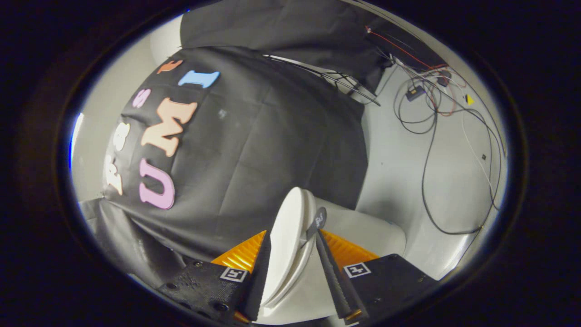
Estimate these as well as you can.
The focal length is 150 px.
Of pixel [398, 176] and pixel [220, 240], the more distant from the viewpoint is pixel [220, 240].
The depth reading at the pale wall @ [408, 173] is 325 mm.
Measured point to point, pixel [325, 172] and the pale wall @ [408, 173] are 344 mm apart.
